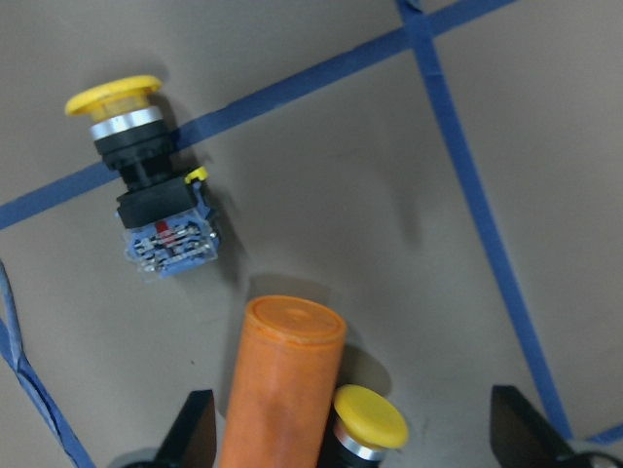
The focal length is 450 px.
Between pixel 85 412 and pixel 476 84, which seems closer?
pixel 476 84

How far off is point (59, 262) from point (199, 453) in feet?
0.433

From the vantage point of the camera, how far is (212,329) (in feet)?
0.737

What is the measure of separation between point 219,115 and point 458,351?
0.168 meters

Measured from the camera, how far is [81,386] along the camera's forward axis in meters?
0.226

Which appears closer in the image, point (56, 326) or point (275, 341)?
point (275, 341)

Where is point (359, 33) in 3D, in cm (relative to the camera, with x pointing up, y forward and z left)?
(9.0, 20.0, -2.0)

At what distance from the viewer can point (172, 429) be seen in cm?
12.1

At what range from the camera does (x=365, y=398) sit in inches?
8.76

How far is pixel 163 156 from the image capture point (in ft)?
0.595

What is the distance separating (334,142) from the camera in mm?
209

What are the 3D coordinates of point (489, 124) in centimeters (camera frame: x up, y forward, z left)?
(5.2, 21.2, -8.2)

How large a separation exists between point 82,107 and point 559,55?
20.7cm

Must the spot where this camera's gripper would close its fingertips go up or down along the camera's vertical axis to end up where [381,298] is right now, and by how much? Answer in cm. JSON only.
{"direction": "up", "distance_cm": 2.6}

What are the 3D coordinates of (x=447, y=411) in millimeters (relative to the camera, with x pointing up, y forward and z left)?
(-95, 243, -72)

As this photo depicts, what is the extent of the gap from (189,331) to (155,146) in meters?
0.094

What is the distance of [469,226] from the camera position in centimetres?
22.2

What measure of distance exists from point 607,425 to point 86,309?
285mm

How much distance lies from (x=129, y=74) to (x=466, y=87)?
0.152m

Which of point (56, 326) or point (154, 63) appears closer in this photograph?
point (154, 63)

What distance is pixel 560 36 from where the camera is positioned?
20.6 cm

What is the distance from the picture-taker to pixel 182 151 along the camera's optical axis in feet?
0.676

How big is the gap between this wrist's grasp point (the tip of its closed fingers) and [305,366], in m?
0.030

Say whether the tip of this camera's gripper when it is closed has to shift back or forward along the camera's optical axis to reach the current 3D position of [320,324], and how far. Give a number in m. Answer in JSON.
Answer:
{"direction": "forward", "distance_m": 0.039}

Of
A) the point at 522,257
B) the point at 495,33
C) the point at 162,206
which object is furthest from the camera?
the point at 522,257

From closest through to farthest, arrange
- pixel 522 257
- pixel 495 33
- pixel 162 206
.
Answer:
1. pixel 162 206
2. pixel 495 33
3. pixel 522 257

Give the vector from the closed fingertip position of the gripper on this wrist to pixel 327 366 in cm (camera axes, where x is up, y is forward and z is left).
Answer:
(0.2, 3.1, 0.7)
